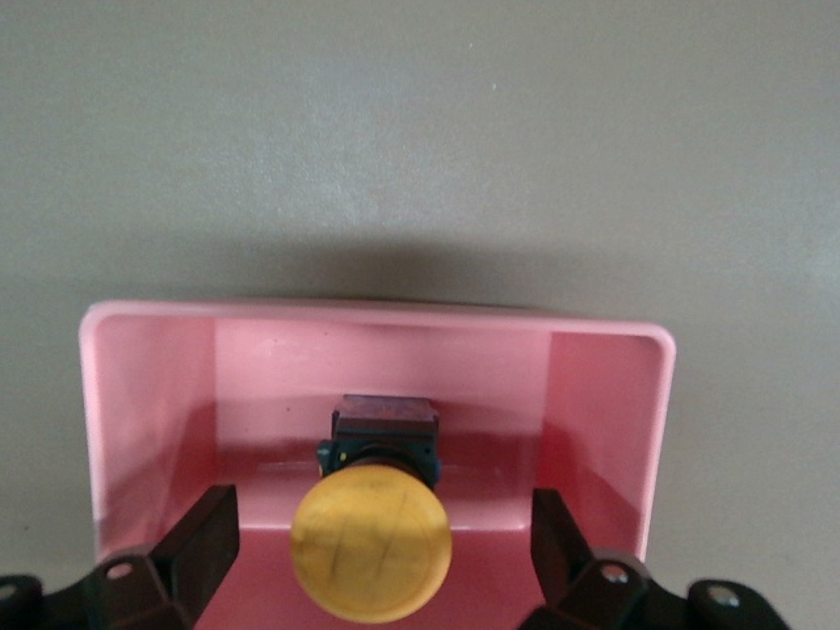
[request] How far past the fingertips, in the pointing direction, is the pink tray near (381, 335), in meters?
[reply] 0.031 m
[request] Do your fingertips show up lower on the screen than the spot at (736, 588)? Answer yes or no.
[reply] No
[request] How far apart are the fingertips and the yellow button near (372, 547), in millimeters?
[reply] 49 mm
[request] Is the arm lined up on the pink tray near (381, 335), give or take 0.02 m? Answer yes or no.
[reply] No
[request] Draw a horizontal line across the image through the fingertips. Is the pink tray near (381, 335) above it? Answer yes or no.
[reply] Yes
